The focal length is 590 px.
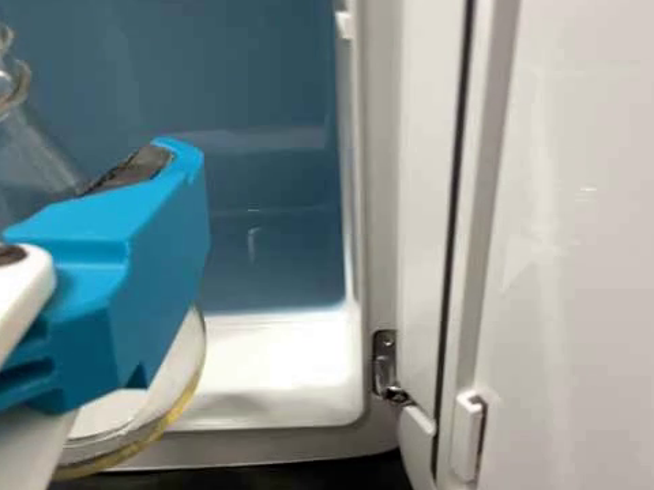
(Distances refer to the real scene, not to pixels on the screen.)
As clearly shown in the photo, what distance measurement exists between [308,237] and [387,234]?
0.18m

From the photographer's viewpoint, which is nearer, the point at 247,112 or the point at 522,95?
the point at 522,95

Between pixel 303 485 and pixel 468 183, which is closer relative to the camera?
pixel 468 183

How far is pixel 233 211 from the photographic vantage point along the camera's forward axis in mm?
428

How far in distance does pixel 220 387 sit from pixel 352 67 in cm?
16.6

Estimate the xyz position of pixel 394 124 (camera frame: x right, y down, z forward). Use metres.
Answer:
(0.021, -0.038, 0.193)

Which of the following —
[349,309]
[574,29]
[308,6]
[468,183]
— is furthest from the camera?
[308,6]

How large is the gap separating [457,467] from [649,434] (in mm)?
81

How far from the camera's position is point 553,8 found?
131 millimetres

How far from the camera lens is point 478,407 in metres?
0.19

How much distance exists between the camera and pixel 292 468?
270mm

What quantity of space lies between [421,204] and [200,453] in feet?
0.53

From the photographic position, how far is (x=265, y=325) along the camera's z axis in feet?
1.05

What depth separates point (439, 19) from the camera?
16.1 centimetres

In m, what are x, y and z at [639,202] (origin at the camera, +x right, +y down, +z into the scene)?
(0.061, -0.008, 0.124)

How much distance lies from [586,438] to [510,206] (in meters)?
0.06

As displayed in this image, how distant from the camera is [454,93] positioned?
0.16 meters

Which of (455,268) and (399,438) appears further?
(399,438)

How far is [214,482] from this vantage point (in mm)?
267

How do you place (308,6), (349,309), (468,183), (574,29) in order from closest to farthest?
(574,29), (468,183), (349,309), (308,6)

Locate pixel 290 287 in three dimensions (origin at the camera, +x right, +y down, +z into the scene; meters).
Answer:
(-0.021, 0.025, 0.345)

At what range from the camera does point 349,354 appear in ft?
0.96

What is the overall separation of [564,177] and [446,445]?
10.8 cm
